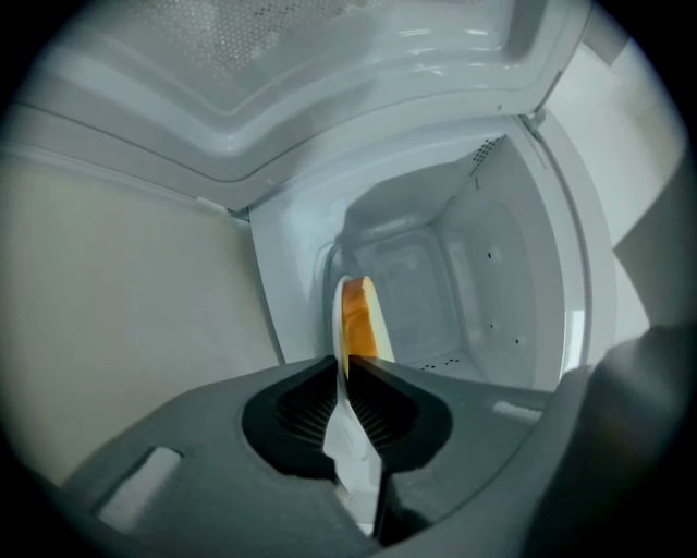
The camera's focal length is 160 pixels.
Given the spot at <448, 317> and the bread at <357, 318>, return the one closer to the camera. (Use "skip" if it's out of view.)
The bread at <357, 318>.
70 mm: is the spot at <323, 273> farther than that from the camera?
Yep.
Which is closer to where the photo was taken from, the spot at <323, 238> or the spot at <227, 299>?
The spot at <227, 299>.
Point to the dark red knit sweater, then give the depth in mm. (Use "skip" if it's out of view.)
skip
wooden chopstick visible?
Nope.
